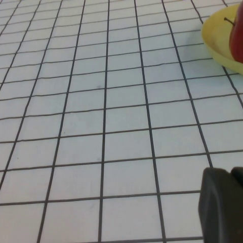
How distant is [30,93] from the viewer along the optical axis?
15.55 inches

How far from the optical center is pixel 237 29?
1.172 ft

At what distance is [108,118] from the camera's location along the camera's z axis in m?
0.341

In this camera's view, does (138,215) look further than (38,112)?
No

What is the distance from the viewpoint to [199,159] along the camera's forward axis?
284 mm

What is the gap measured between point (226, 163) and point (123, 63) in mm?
207

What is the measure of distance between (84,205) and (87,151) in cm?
6.2

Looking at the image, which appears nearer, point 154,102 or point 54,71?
point 154,102

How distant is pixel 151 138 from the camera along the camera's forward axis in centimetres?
31.0

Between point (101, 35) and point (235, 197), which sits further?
point (101, 35)

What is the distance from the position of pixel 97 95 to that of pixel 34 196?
149 mm

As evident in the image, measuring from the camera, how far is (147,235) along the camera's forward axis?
0.235 m

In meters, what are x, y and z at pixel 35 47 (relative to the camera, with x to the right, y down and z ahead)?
(-0.137, -0.118, 0.489)

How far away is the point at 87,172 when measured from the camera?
0.287 metres

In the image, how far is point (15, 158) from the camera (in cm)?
31.0

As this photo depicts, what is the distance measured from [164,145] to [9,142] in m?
0.166

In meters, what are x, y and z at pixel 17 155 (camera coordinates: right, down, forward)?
(-0.107, 0.035, 0.313)

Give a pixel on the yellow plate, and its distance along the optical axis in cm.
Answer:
(221, 50), 41.0 cm
